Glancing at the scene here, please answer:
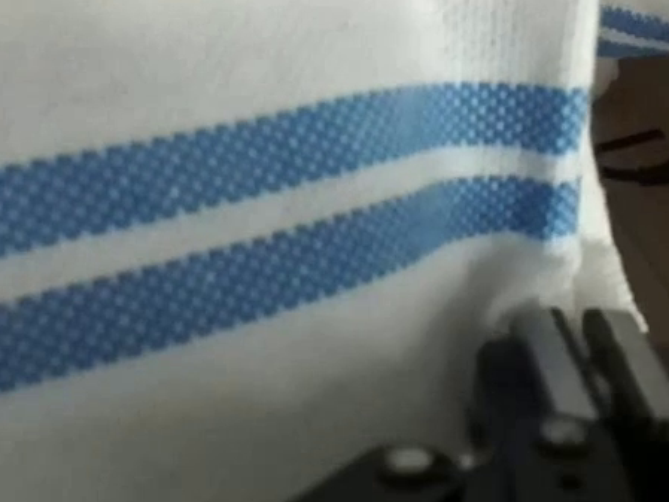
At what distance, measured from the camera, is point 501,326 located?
0.170 meters

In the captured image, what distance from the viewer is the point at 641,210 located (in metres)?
0.457

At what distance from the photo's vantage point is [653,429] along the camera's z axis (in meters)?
0.133

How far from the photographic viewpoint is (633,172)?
1.441 feet

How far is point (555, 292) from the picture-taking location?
0.561ft

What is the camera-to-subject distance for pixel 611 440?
129mm

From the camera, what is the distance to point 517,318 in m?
0.167
